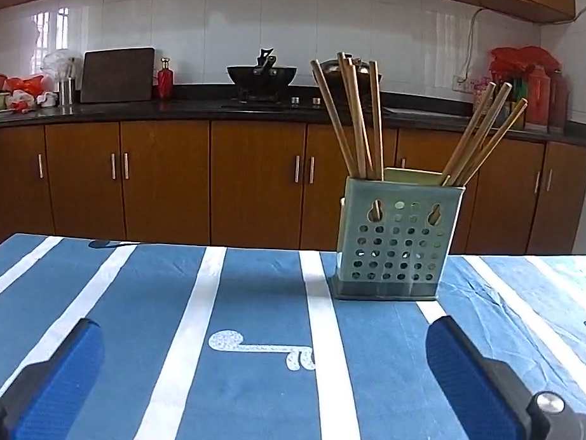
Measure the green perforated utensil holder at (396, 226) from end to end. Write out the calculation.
Physical span ≈ 15.5 cm
Edge pixels: (387, 299), (407, 169)
Span in pixels = sqrt((407 - 387)^2 + (299 - 169)^2) = 132 px
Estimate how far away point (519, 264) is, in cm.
53.1
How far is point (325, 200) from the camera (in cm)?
158.9
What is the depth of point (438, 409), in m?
0.26
